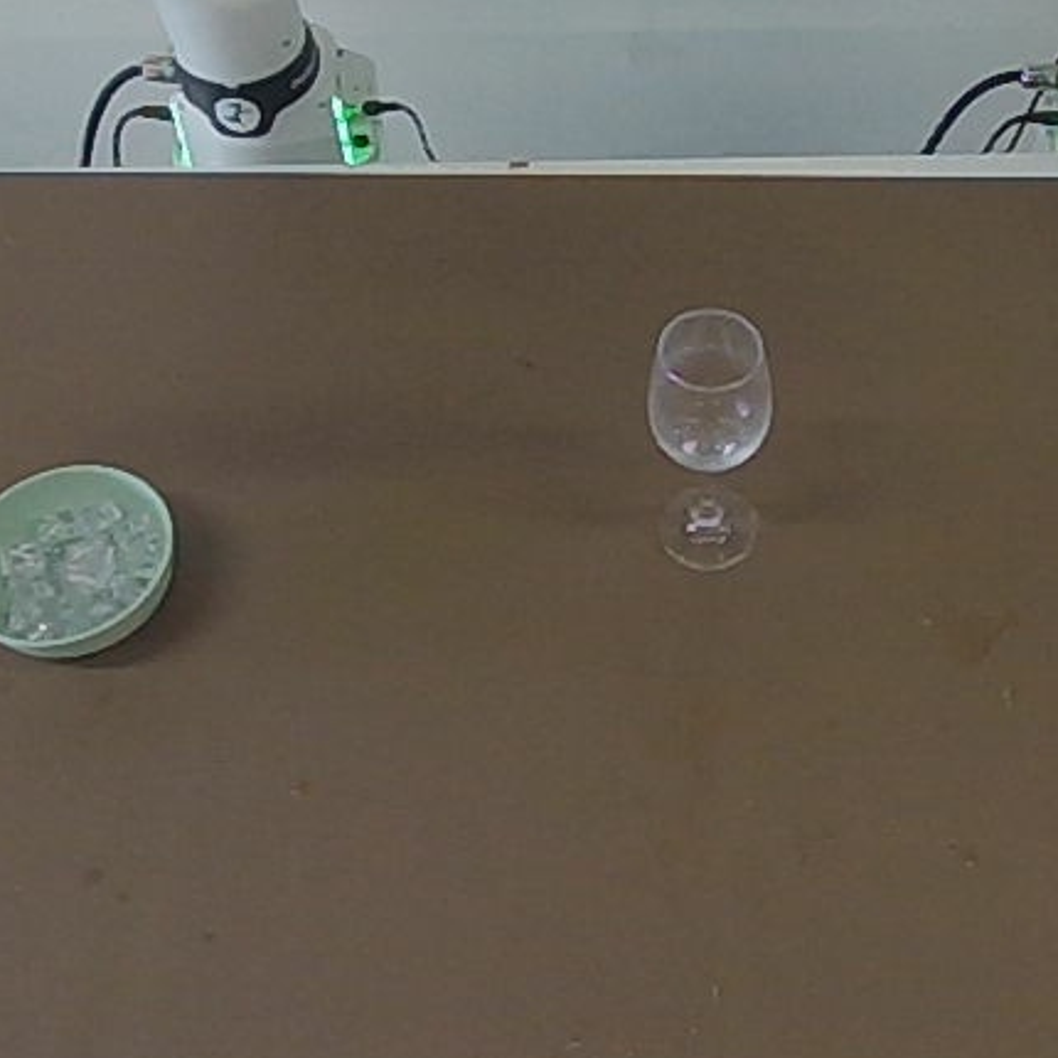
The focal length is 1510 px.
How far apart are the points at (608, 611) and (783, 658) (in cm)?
12.0
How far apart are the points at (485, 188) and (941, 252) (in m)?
0.374
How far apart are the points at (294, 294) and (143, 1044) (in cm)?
55.9
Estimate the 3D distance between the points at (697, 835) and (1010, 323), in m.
0.477
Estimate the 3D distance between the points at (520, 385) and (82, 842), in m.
0.426
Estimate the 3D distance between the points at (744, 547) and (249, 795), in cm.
35.7
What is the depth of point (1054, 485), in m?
1.073
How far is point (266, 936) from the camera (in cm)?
87.7
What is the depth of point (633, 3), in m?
1.857
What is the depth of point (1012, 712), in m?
0.967
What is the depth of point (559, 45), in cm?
190.8
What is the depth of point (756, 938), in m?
0.879
